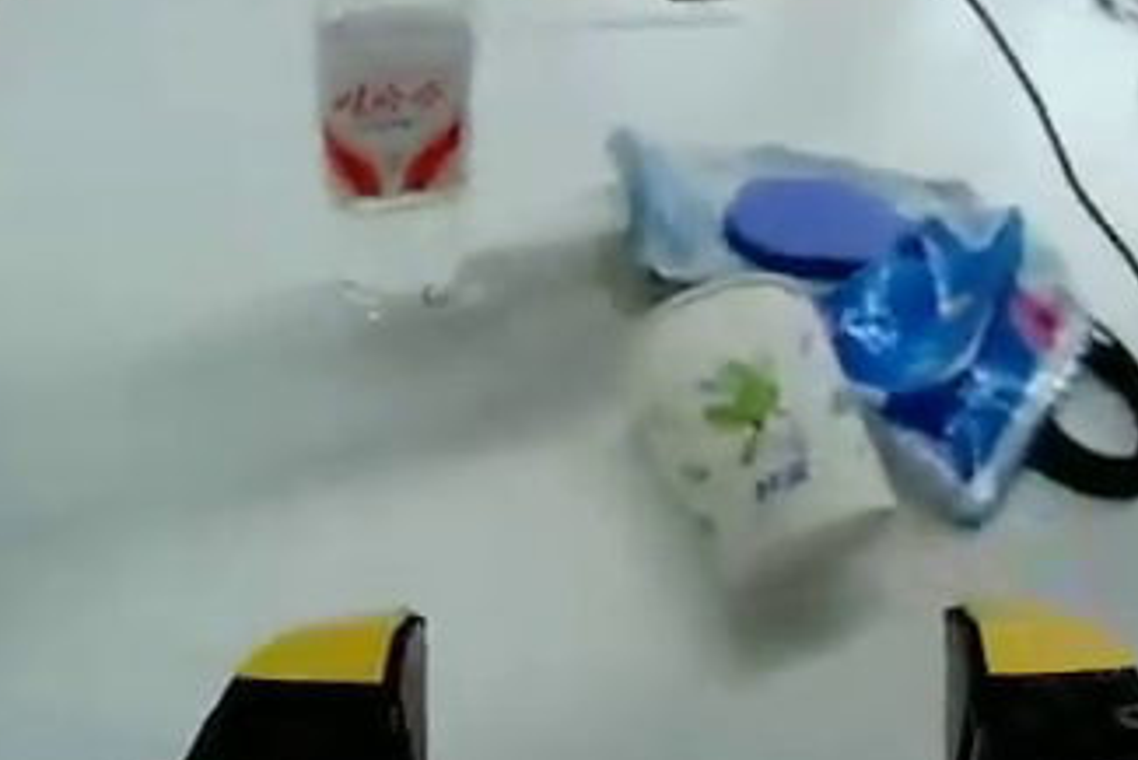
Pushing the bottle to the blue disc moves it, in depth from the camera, farther
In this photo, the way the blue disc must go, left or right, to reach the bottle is left.
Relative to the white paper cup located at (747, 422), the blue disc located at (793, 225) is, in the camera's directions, 4.1 cm to the right, 7.0 cm up and 15.5 cm forward.
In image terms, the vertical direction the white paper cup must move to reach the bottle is up.
